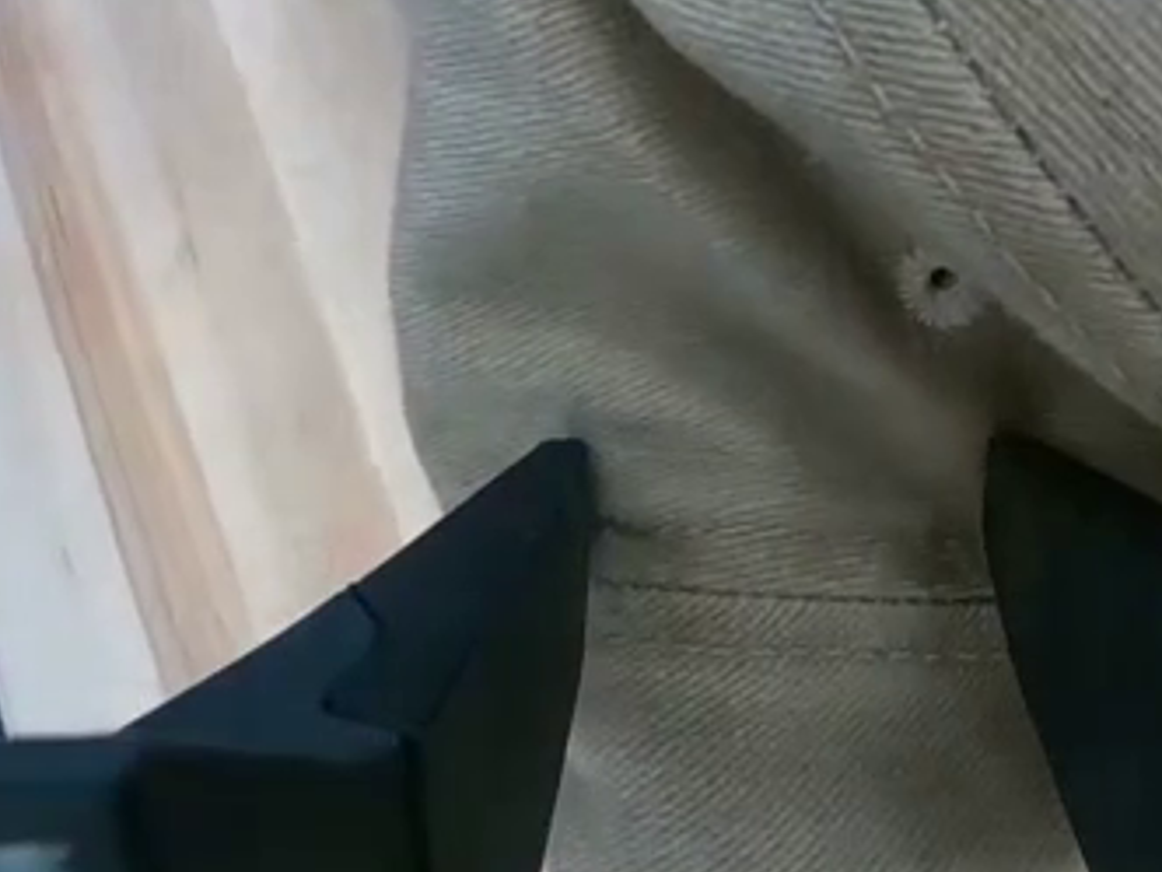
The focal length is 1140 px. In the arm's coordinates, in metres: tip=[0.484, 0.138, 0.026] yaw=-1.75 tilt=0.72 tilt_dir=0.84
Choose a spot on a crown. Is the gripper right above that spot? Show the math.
Crown: at (848, 386)
Spot straight below the gripper: (815, 509)
Error right in the image ≈ 0.003 m
Error up in the image ≈ 0.012 m
Image right, in the arm's axes = (cos(yaw), sin(yaw)) = (cos(-1.75), sin(-1.75)) = (-0.178, -0.984)
Image up, in the arm's axes = (-sin(yaw), cos(yaw)) = (0.984, -0.178)
Move = error right × image right + error up × image up = 0.003 × (-0.178, -0.984) + 0.012 × (0.984, -0.178) = (0.011, -0.005) m
Goal = tip + move = (0.484, 0.138) + (0.011, -0.005) = (0.495, 0.133) m
Length of the move = √(0.011² + (-0.005)²) = 0.012 m
Lined up (within 0.02 m)? 0.012 < 0.02, so yes
